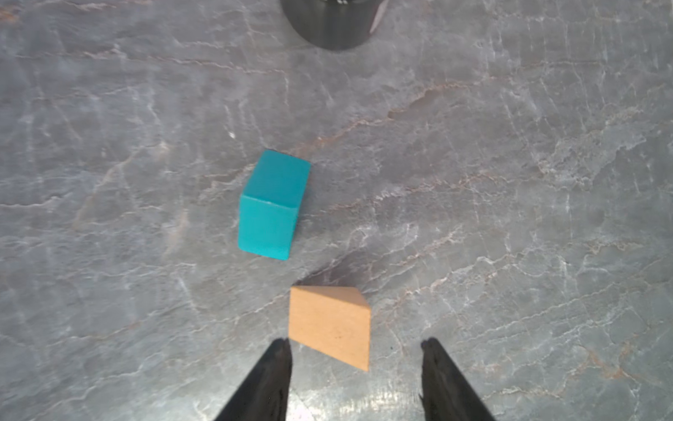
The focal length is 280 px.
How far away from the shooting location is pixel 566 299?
19.9cm

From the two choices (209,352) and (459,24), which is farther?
(459,24)

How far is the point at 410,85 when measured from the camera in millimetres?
189

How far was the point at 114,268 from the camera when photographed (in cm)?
16.9

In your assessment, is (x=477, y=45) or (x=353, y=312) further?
(x=477, y=45)

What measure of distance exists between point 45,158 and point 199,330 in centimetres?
12.4

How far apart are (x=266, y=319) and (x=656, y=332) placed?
0.943 ft

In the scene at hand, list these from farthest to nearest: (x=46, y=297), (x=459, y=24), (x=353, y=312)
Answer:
(x=459, y=24), (x=46, y=297), (x=353, y=312)

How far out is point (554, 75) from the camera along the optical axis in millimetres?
202

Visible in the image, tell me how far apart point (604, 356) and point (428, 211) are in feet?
0.55

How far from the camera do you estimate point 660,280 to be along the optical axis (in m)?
0.21

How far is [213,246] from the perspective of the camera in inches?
6.89

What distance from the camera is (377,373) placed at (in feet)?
0.60

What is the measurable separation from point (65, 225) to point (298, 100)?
147mm

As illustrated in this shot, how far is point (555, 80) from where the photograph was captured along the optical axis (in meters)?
0.20

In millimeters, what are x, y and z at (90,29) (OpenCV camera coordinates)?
(-144, -99, 171)

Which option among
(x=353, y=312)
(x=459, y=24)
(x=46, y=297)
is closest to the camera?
(x=353, y=312)

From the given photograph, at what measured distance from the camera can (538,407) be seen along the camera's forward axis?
0.638 ft

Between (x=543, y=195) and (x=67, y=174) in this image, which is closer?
(x=67, y=174)

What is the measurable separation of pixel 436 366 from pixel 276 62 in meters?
0.18

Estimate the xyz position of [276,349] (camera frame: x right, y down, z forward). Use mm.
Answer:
(-18, 39, 89)

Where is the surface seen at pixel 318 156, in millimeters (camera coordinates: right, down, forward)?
(-11, -33, 182)

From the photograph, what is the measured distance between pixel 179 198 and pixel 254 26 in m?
0.11
